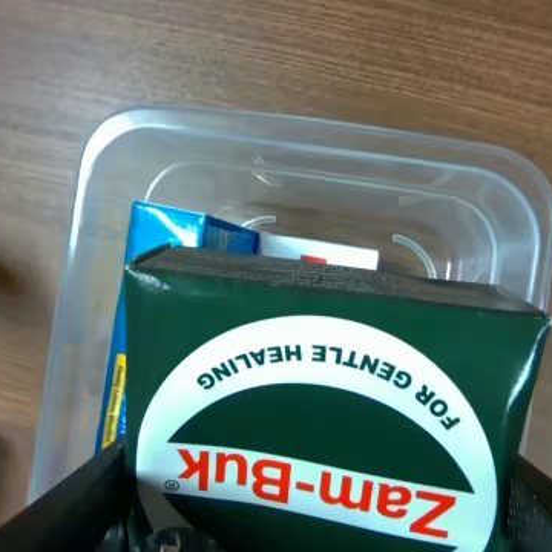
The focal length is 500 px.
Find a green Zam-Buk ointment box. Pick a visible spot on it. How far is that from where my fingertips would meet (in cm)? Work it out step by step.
Where the fingertips would meet: at (319, 456), depth ≈ 9.5 cm
Green Zam-Buk ointment box: at (330, 384), depth ≈ 7.1 cm
Forward = object depth - fingertip depth = 7.1 - 9.5 = -2.4 cm
Right of the fingertips ≈ 0.2 cm
Down from the fingertips ≈ -1.9 cm
Distance = √(forward² + right² + down²) = √((-2.4)² + 0.2² + (-1.9)²) = 3.1 cm
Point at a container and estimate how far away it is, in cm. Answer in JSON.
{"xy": [436, 200], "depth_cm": 22.7}
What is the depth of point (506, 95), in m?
0.223
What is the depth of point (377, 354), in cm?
7.0
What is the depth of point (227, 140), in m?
0.237
